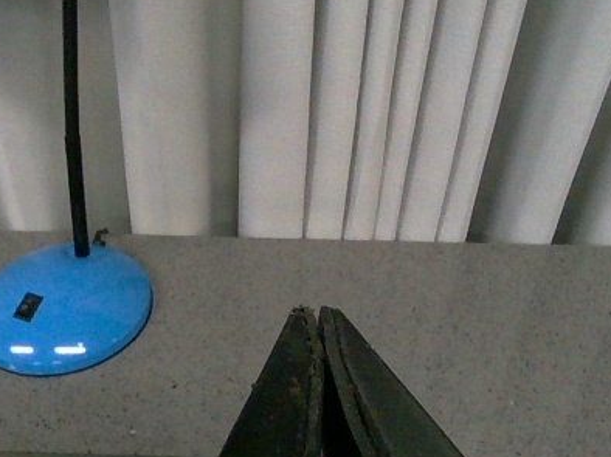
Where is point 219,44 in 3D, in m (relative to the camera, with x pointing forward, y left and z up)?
(0.492, 0.070, 0.151)

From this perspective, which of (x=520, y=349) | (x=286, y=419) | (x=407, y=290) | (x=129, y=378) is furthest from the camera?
(x=407, y=290)

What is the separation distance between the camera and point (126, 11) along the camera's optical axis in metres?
0.44

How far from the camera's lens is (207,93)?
50.5cm

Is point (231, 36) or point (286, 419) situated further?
point (231, 36)

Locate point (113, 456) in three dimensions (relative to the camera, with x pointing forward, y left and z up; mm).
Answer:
(378, 118, -140)

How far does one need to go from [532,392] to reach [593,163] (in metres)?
0.24

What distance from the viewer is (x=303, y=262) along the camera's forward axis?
0.56 metres

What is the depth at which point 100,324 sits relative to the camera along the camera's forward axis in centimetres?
45.2

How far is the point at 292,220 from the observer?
57.2 centimetres

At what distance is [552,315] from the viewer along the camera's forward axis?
526 mm

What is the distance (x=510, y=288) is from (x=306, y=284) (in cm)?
17.6

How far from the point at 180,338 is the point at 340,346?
15.85 inches

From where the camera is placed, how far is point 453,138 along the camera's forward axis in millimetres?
523

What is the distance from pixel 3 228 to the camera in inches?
22.54

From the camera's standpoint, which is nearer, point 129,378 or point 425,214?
point 129,378

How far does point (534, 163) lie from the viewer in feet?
1.85

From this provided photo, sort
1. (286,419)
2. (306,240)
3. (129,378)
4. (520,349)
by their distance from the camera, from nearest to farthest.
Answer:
(286,419)
(129,378)
(520,349)
(306,240)

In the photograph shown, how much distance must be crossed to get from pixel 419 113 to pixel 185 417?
30.0 cm

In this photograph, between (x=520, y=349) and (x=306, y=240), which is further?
(x=306, y=240)

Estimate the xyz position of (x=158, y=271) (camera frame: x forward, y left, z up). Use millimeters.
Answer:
(533, 128, -38)

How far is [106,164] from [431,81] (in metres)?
0.29

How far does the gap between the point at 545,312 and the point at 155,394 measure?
319 mm
